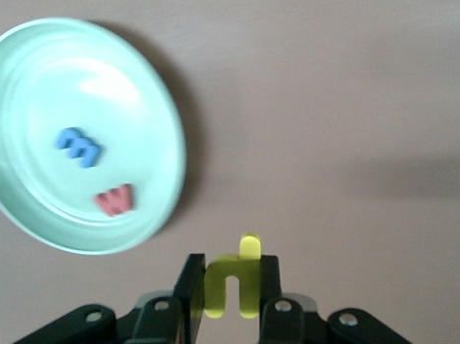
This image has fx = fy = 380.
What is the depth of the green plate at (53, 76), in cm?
30.3
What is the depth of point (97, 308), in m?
0.112
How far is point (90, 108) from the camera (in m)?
0.322
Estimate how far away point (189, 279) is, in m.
0.137
